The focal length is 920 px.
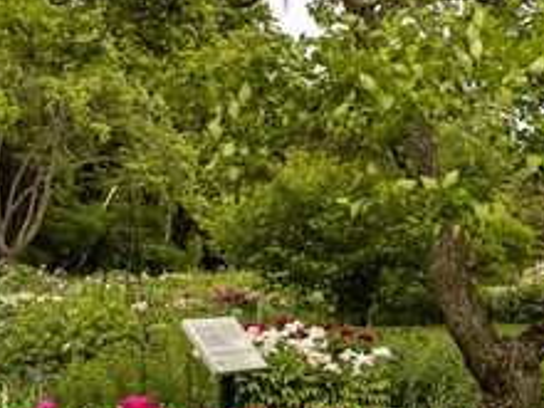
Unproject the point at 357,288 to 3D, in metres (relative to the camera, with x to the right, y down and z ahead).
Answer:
(1.17, 1.15, 12.50)

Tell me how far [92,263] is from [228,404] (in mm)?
26492

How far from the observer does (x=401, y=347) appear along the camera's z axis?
801cm

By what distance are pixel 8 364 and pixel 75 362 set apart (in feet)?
1.67

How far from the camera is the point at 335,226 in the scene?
11.8m

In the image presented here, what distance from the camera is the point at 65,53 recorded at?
5.76 metres

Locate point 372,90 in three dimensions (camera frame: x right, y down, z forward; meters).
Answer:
(0.28, -0.32, 2.60)

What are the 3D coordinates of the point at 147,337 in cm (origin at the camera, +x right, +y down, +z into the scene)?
(-108, 118, 820)

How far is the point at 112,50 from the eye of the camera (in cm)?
528

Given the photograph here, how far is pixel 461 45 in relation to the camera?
2.76m

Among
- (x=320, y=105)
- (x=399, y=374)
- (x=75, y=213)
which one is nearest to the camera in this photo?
(x=320, y=105)

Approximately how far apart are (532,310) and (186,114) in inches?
543

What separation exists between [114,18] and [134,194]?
23661 mm

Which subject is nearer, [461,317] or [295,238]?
[461,317]

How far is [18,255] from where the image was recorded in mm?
25775

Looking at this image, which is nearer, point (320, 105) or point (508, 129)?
point (508, 129)

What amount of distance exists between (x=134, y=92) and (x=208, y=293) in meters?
13.1

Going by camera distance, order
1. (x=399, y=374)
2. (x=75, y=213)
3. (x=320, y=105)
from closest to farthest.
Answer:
1. (x=320, y=105)
2. (x=399, y=374)
3. (x=75, y=213)

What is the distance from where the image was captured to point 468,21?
2987 millimetres

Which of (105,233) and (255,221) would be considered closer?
(255,221)

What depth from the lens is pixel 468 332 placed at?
341 cm

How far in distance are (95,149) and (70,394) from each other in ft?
73.0

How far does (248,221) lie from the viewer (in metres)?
12.0
